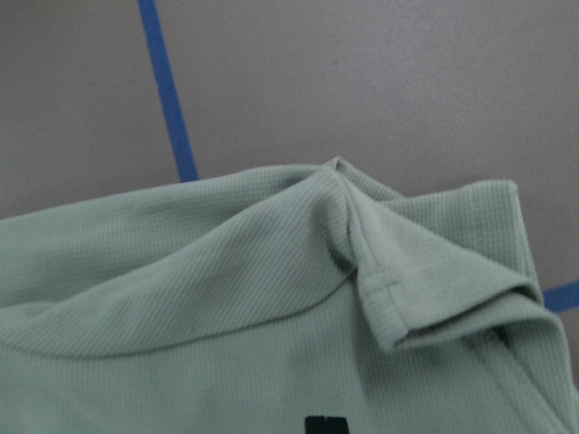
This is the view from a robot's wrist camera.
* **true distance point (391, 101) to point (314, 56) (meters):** 0.05
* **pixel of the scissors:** not visible
